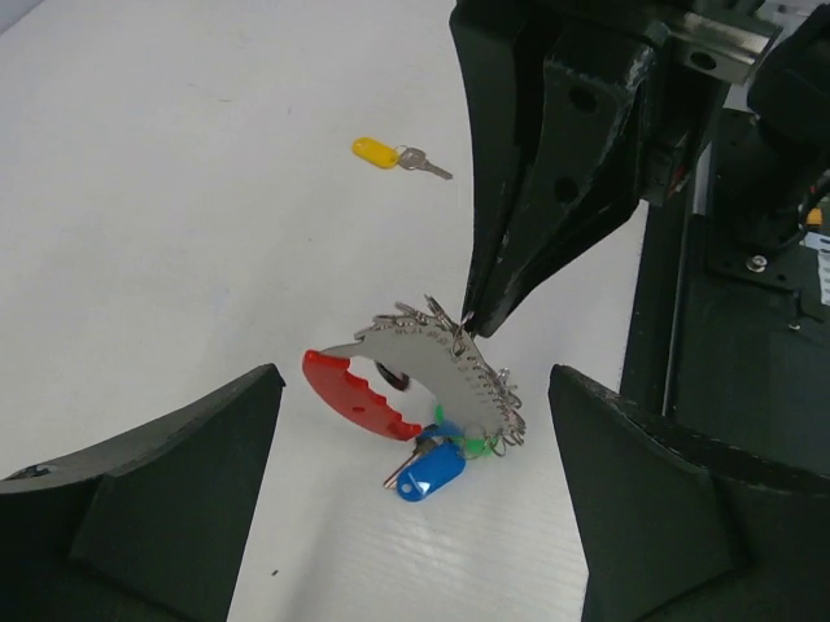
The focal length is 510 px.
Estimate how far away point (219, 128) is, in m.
0.480
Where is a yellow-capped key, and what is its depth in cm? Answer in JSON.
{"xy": [367, 148], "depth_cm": 46.5}
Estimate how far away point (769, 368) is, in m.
0.360
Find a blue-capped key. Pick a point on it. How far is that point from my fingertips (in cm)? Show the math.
Where the fingertips would meet: pixel (411, 377), depth ≈ 14.9 cm
Blue-capped key: pixel (442, 465), depth ≈ 31.5 cm
Ahead = object depth − fingertip depth = 31.5 − 14.9 = 16.6 cm
Right of the fingertips ≈ 1.7 cm
Down from the fingertips ≈ 7.4 cm
Distance = √(ahead² + right² + down²) = √(16.6² + 1.7² + 7.4²) = 18.3 cm
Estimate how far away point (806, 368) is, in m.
0.359
